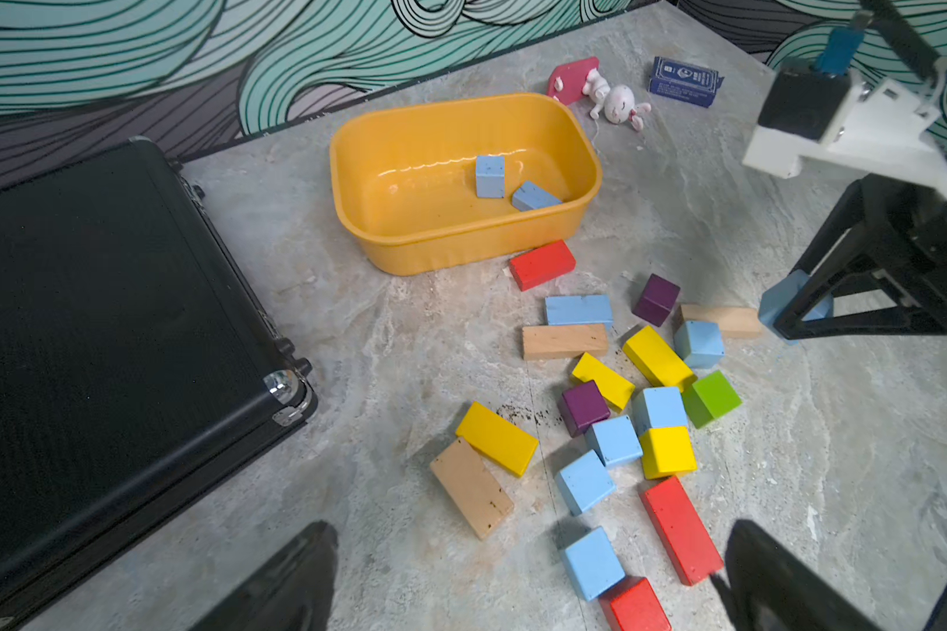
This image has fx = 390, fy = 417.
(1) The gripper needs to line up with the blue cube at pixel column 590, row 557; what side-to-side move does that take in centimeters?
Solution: right: 3.8
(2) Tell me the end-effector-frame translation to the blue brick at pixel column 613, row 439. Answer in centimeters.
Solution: right: 6.1, down: 12.2, forward: 15.6
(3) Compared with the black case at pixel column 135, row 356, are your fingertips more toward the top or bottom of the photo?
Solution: bottom
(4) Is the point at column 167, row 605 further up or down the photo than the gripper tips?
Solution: down
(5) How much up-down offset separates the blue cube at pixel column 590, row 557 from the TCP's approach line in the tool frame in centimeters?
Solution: down: 15.9
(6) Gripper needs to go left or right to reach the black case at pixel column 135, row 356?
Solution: left
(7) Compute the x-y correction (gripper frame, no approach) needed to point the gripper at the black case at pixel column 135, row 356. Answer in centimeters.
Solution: left: 26.1, down: 5.4
